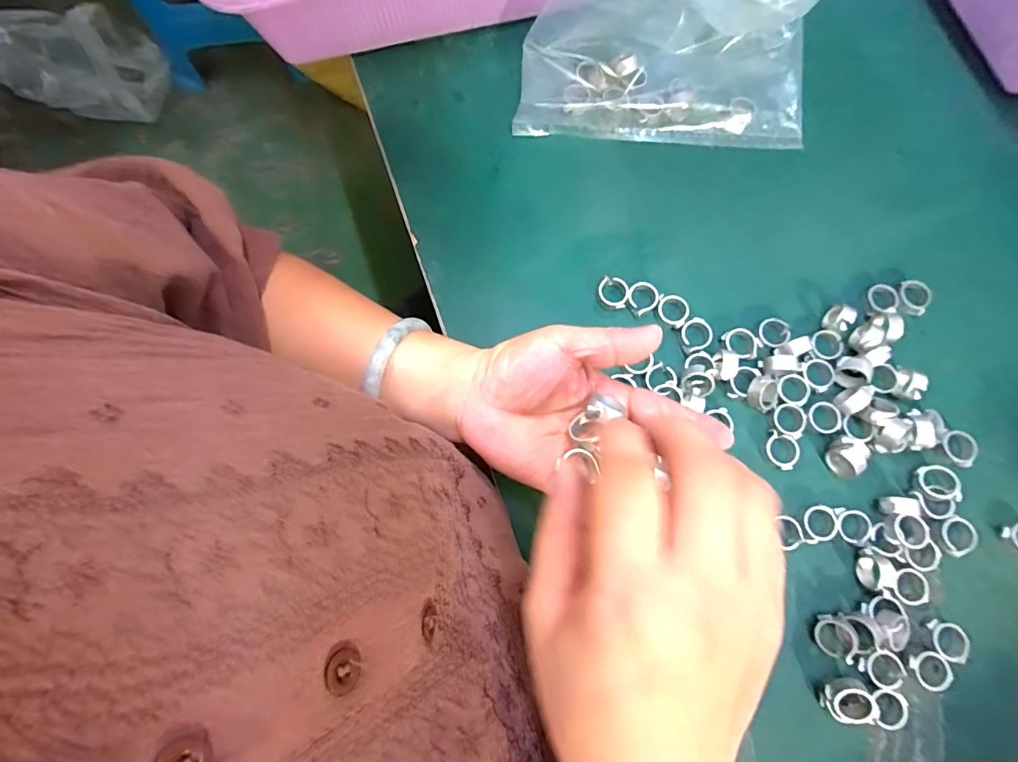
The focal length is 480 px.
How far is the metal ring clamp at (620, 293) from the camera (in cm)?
33.1
